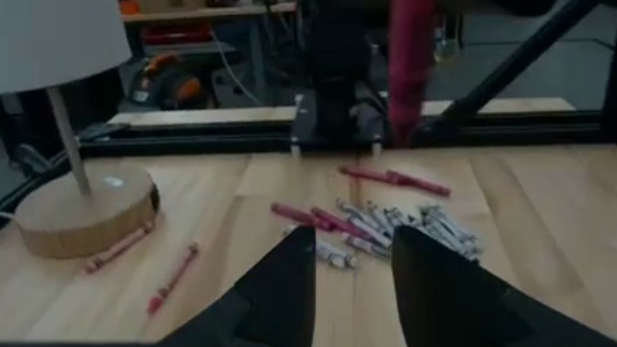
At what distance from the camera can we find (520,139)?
0.617 meters

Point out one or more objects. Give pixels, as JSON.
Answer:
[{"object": "held crayon", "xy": [418, 15]}]

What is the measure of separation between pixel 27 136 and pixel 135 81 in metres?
0.950

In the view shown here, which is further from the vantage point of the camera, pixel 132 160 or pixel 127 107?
pixel 127 107

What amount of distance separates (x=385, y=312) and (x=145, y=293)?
0.204m

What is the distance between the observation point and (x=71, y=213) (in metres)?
0.479

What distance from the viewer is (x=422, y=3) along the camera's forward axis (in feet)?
0.310

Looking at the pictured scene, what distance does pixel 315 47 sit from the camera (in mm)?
563

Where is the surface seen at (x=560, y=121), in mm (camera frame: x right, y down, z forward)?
(342, -70, 639)

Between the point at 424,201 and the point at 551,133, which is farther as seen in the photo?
the point at 551,133

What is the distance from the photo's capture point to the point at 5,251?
0.489 metres

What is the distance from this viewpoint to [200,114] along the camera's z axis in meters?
0.816

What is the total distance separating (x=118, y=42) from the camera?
447 mm

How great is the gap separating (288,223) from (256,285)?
41.9 centimetres

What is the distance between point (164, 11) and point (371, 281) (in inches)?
101.93

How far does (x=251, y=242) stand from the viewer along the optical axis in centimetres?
46.7

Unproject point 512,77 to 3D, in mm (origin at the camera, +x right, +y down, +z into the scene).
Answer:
(252, -118, 580)

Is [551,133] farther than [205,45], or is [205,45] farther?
[205,45]
